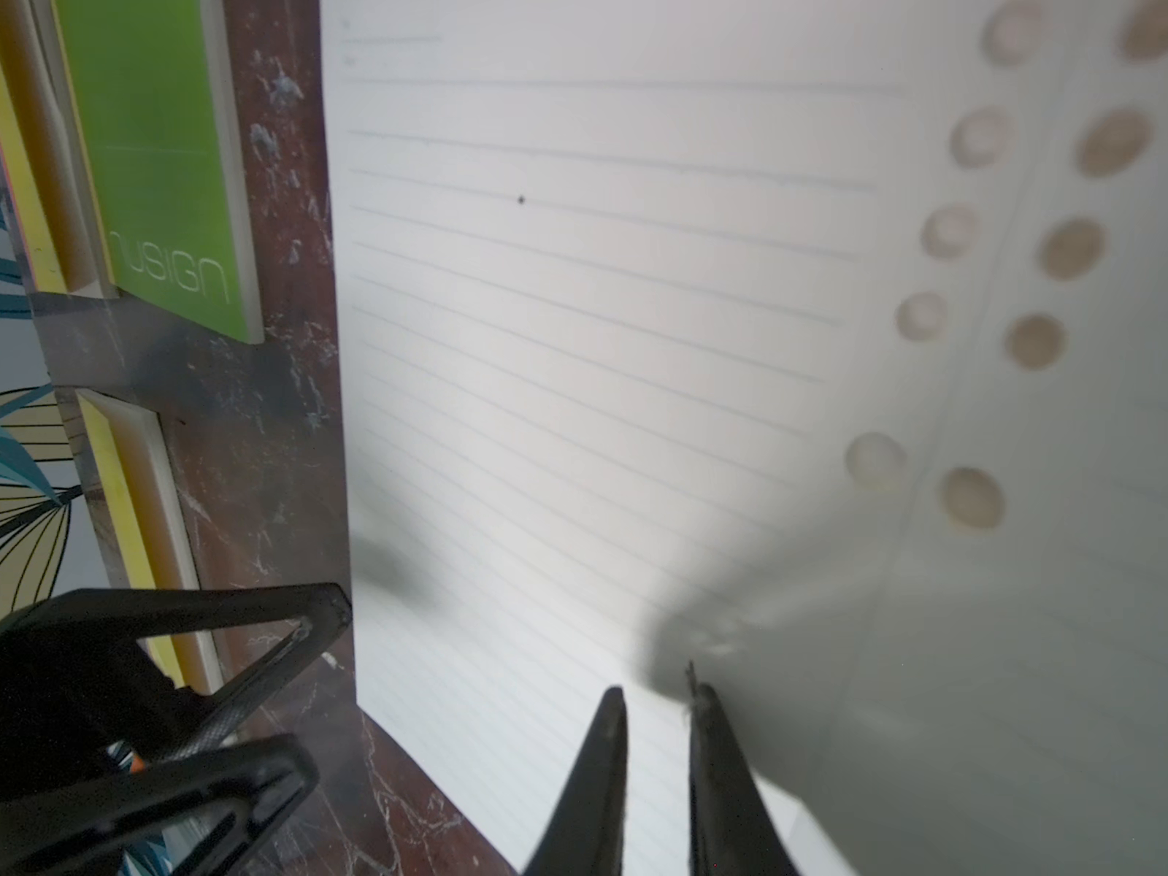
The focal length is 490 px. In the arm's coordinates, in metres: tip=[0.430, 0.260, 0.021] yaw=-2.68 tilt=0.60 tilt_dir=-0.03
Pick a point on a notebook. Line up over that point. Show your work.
Notebook: at (854, 326)
Spot straight below the gripper: (674, 693)
Error right in the image: about 0.030 m
Error up in the image: about 0.068 m
Image right, in the arm's axes = (cos(yaw), sin(yaw)) = (cos(-2.68), sin(-2.68)) = (-0.895, -0.445)
Image up, in the arm's axes = (-sin(yaw), cos(yaw)) = (0.445, -0.895)
Move = error right * image right + error up * image up = 0.030 * (-0.895, -0.445) + 0.068 * (0.445, -0.895) = (0.003, -0.074) m
New position = tip + move = (0.430, 0.260) + (0.003, -0.074) = (0.433, 0.186) m
Distance to move = sqrt(0.003^2 + (-0.074)^2) = 0.074 m
Lined up before the move (within 0.02 m)? 0.074 >= 0.02, so no
